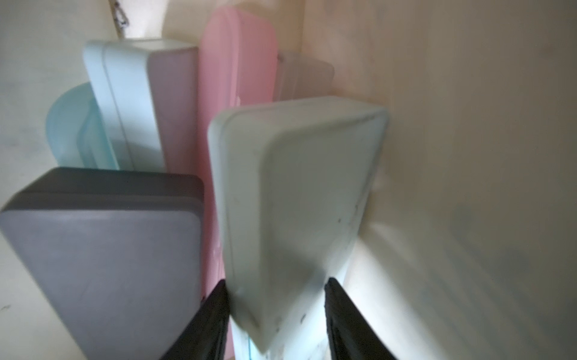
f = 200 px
Query: Fingertips to the grey case at pixel (102, 249), what's the distance?
(A) 3.2 in
(B) 1.6 in
Result: A
